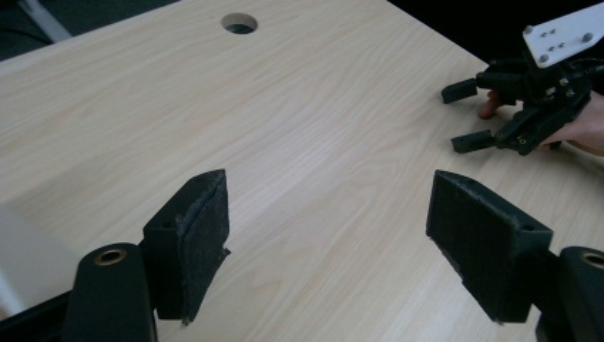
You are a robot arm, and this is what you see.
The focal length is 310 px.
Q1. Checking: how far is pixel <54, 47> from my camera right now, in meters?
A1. 0.344 m.

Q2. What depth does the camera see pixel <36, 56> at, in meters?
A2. 0.334 m.

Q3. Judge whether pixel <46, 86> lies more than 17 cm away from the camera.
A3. Yes.

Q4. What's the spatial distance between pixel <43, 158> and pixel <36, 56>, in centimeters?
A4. 13.9 cm.

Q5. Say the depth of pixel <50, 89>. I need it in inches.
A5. 12.4 in.

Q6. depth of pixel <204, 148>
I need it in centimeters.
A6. 31.0 cm.

